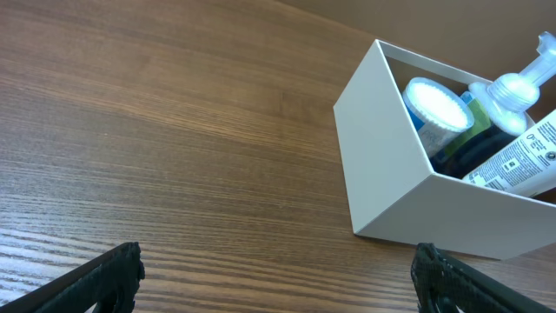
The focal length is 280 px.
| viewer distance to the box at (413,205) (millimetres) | 222 |
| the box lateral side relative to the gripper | right |
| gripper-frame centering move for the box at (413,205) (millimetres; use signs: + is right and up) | (107, -60) |
